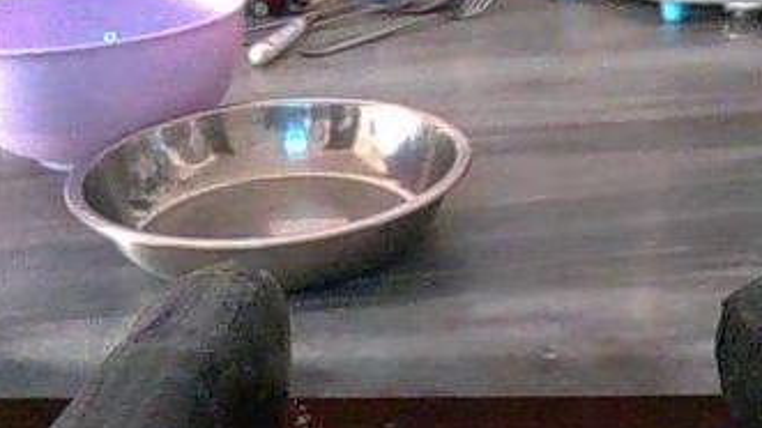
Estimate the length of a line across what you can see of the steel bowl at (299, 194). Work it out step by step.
True size ≈ 12.7 cm
Edge pixels: (65, 194), (445, 194)
Apparent size = 445 - 65 = 380 px
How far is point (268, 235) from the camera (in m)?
0.34
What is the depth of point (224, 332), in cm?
8.3
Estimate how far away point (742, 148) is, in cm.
41.3
